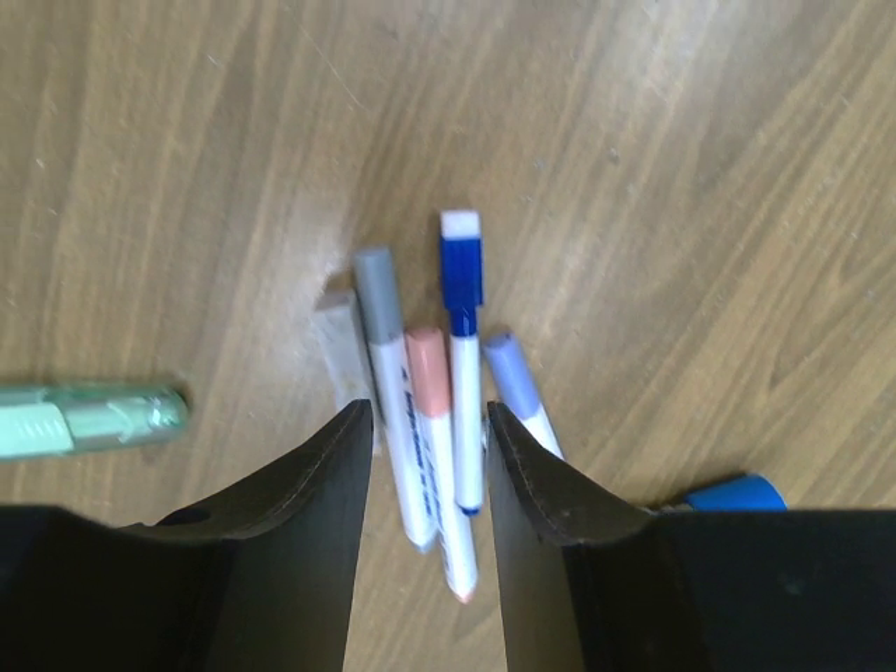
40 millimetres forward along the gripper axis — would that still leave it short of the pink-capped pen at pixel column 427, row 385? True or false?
false
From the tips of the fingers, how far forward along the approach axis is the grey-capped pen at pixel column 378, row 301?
41 millimetres
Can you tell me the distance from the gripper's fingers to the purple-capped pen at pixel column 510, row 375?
48 millimetres
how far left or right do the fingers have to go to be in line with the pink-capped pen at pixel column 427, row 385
left 2 millimetres
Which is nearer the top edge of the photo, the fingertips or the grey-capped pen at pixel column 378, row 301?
the grey-capped pen at pixel column 378, row 301
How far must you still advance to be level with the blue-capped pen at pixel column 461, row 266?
47 millimetres
